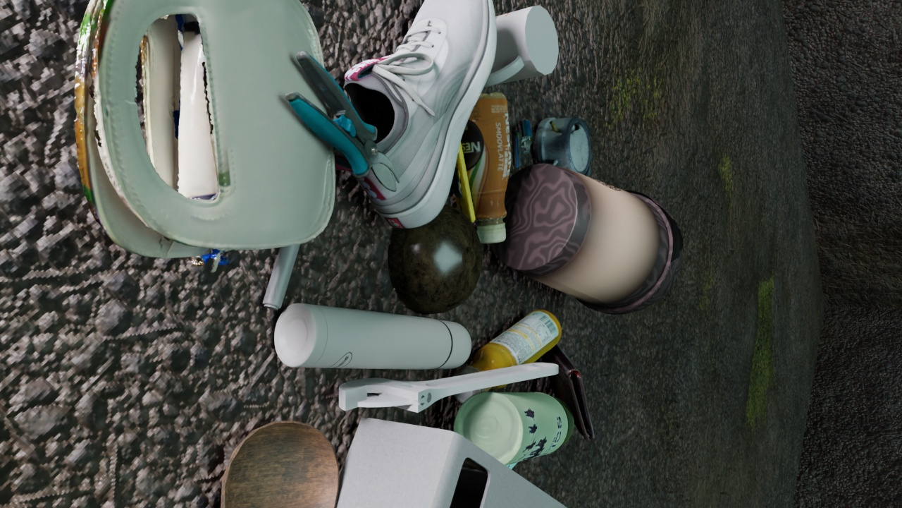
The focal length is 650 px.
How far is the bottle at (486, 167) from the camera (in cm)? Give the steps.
Opposite edges: (482, 94), (494, 244)
Physical size across the view ≈ 17.1 cm
Apparent size = √((494 - 482)² + (244 - 94)²) = 150 px
Depth = focal length · physical size / apparent size = 650 · 17.1 / 150 = 74.1 cm
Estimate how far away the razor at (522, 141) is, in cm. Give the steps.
Opposite edges: (522, 120), (523, 167)
Physical size across the view ≈ 5.8 cm
Apparent size = √((523 - 522)² + (167 - 120)²) = 47 px
Depth = focal length · physical size / apparent size = 650 · 5.8 / 47 = 80.2 cm
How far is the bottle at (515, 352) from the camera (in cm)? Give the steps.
Opposite edges: (455, 397), (560, 323)
Physical size across the view ≈ 15.3 cm
Apparent size = √((560 - 455)² + (397 - 323)²) = 128 px
Depth = focal length · physical size / apparent size = 650 · 15.3 / 128 = 77.7 cm
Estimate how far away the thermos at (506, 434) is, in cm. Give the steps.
Opposite edges: (453, 429), (573, 429)
Physical size across the view ≈ 13.9 cm
Apparent size = 573 - 453 = 120 px
Depth = focal length · physical size / apparent size = 650 · 13.9 / 120 = 75.3 cm
